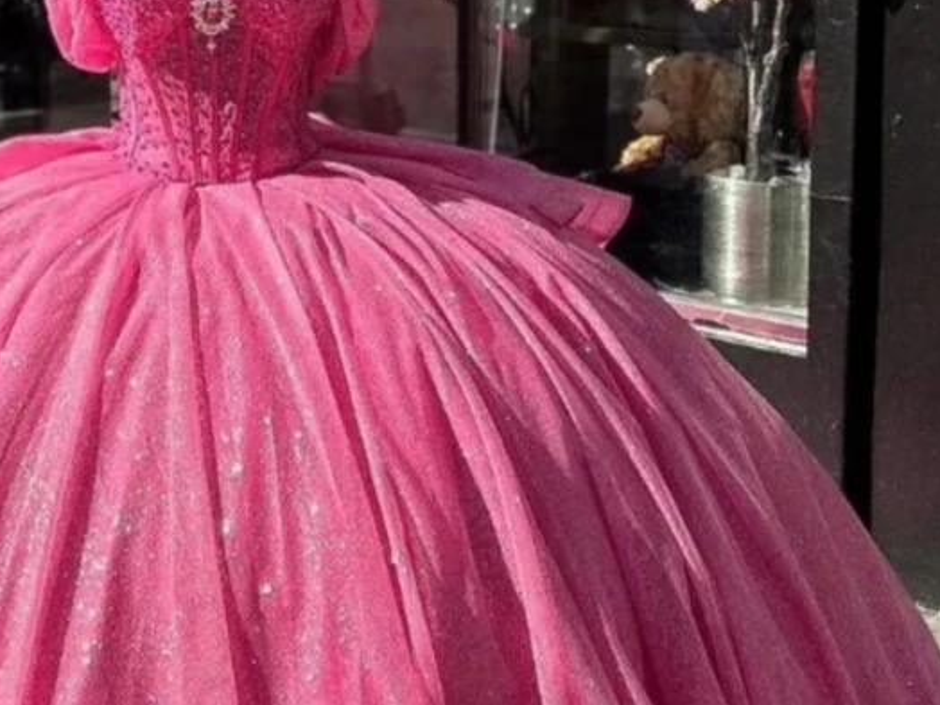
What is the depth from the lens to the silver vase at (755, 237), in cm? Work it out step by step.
Edges: (739, 165), (739, 306)
Actual size across the view ≈ 30.3 cm
Size in the image = 306 − 165 = 141 px
Focal length ≈ 2910 px
Distance = focal length × actual size / size in the image = 2910 × 30.3 / 141 = 625.3 cm
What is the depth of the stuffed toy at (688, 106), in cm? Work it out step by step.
Edges: (619, 153), (745, 153)
Actual size across the view ≈ 27.9 cm
Size in the image = 745 − 619 = 126 px
Distance = focal length × actual size / size in the image = 2910 × 27.9 / 126 = 644.4 cm
